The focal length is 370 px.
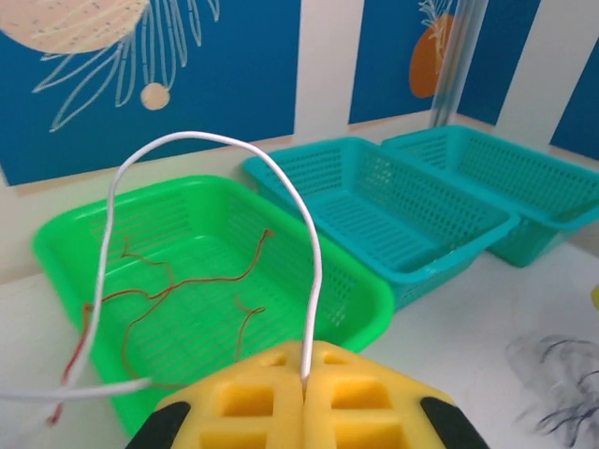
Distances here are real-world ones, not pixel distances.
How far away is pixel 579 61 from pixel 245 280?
2.168ft

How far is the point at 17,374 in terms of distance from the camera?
370 millimetres

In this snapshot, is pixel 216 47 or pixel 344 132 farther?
pixel 344 132

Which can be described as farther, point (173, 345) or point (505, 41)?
point (505, 41)

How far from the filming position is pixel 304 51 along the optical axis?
577 millimetres

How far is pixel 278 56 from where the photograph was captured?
1.820 ft

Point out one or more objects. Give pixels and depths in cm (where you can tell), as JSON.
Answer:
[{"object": "green basket", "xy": [56, 245], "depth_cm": 41.3}, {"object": "white cable", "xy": [235, 143]}]

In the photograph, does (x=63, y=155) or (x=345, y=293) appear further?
(x=63, y=155)

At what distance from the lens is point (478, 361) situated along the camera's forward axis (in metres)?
0.42

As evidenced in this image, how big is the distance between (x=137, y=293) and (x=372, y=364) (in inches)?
17.84

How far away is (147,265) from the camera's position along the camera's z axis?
1.680 ft

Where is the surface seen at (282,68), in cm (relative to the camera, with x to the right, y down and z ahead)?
(-2.8, -24.1, 56.8)

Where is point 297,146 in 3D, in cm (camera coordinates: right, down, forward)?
(-0.5, -13.8, 65.6)

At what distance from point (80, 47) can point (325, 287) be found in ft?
1.29

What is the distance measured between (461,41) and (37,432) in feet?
2.95

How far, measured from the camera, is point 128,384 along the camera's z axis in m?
0.28

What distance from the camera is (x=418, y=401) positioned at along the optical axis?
0.205 feet

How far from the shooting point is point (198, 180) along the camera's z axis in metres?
0.55
